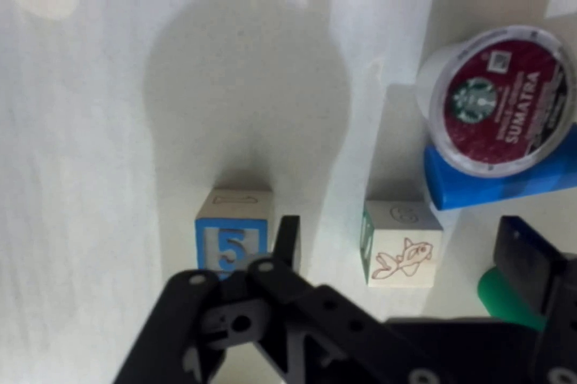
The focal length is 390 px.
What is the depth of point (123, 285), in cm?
20.3
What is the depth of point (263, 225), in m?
0.16
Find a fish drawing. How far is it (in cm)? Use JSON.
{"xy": [404, 255], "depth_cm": 16.8}
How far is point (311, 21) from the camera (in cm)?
15.6
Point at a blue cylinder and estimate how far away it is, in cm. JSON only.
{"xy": [545, 170], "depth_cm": 15.3}
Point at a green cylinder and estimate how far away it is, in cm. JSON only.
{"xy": [505, 298], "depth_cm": 19.0}
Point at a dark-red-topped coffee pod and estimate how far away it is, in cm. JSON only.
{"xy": [507, 101], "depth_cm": 12.7}
